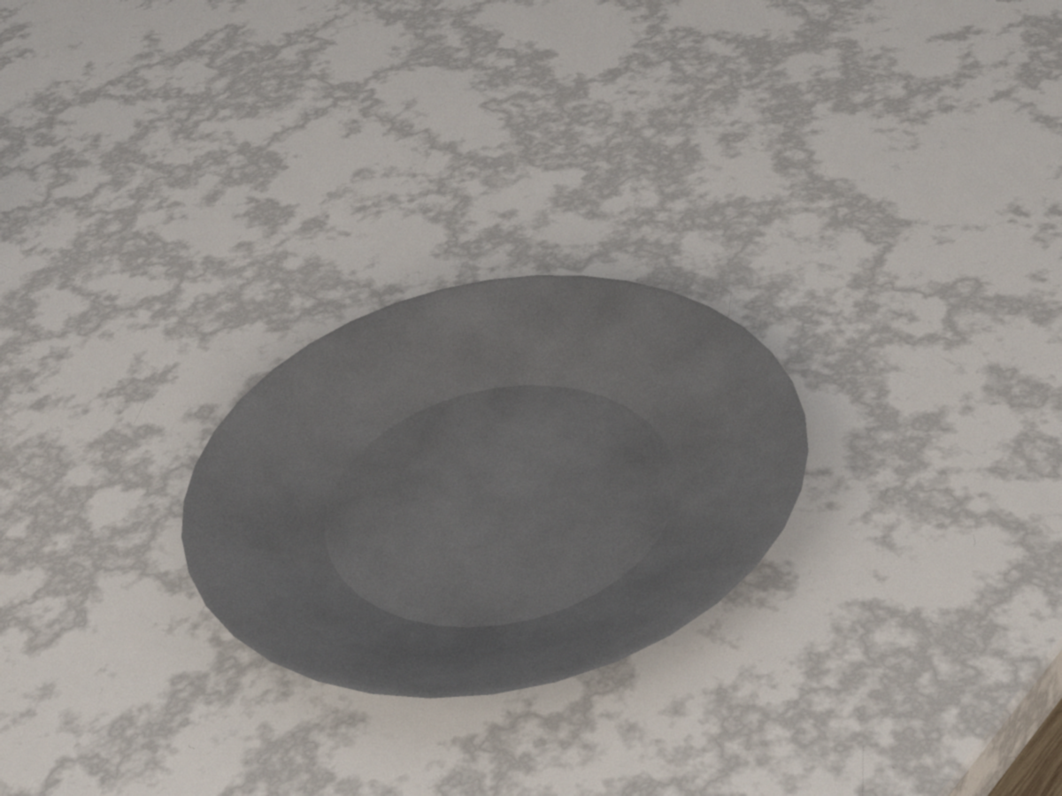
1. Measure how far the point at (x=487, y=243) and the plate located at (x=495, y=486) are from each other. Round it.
About 0.18 m, straight-line.
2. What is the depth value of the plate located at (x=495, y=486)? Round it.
Around 0.72 m.
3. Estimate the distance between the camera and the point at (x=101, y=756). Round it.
About 0.64 m from the camera.
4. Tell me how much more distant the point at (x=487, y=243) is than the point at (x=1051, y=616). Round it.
By about 0.24 m.
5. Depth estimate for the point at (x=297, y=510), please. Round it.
The depth is 0.72 m.
